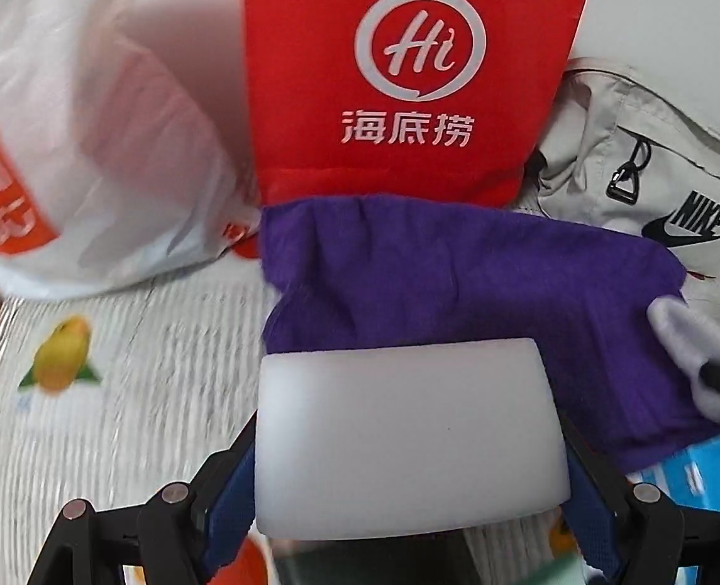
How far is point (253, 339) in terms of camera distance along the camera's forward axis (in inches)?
9.90

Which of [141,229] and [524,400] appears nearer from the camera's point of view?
[524,400]

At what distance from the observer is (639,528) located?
52mm

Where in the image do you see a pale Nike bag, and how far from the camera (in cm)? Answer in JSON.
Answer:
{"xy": [668, 177], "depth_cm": 26.1}

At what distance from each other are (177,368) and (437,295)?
0.610 ft

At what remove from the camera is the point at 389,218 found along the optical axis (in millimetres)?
289

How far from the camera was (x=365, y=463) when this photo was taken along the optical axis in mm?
88

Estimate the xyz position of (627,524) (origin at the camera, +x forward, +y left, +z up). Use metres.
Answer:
(0.054, -0.053, -0.048)

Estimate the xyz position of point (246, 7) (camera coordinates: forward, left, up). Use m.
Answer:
(0.183, 0.076, 0.174)

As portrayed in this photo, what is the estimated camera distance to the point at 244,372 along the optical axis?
9.27 inches

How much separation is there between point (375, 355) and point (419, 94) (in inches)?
8.09

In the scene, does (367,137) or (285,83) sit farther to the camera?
(367,137)

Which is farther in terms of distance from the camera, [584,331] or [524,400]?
[584,331]

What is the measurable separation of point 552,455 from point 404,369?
47 millimetres

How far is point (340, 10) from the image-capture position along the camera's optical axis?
0.19 meters

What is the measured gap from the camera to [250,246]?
0.30 meters

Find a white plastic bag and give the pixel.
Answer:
(70, 139)

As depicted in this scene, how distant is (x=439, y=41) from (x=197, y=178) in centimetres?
18.7

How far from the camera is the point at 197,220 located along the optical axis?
10.27 inches
